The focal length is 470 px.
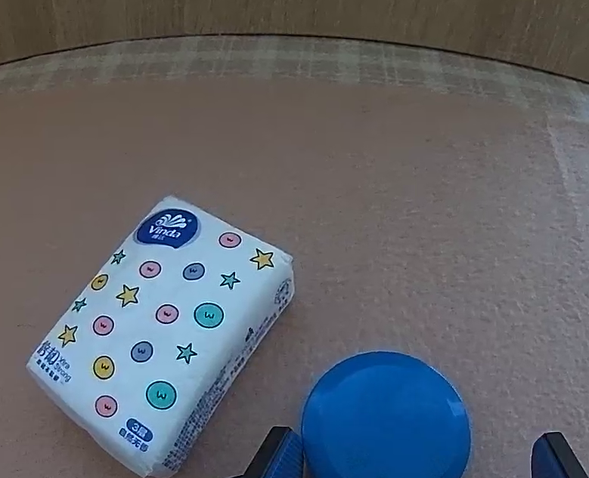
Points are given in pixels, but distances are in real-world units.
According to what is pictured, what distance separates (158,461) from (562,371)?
13.6 centimetres

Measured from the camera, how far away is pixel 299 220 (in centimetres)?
18.2

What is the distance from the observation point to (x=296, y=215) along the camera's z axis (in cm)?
18.3

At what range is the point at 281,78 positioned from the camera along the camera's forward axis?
24.0 centimetres

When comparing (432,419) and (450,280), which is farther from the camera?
(450,280)

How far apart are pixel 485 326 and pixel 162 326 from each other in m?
0.11

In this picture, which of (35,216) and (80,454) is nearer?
(80,454)

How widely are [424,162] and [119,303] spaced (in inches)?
5.52

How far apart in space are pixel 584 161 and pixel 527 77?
0.258 ft

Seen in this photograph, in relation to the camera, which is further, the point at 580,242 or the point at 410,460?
the point at 580,242

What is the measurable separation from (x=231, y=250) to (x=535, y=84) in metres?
0.22

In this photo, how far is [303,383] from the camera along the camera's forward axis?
0.469 feet

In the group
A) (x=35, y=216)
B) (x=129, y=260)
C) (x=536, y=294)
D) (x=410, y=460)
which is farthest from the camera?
(x=35, y=216)

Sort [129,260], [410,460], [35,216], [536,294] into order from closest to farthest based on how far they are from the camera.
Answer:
[410,460]
[129,260]
[536,294]
[35,216]

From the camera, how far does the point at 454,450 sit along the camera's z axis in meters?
0.12

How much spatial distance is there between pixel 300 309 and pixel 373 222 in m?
0.05

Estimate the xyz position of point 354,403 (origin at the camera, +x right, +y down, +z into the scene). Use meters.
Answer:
(0.016, 0.046, 0.125)

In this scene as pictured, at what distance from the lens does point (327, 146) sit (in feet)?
0.68

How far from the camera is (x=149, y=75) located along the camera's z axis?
9.78 inches

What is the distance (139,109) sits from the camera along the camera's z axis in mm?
229

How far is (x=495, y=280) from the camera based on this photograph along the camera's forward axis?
16.4cm

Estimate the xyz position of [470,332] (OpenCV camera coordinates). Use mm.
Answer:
(61, 32, 151)

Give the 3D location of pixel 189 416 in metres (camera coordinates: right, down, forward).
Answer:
(-0.030, 0.045, 0.115)
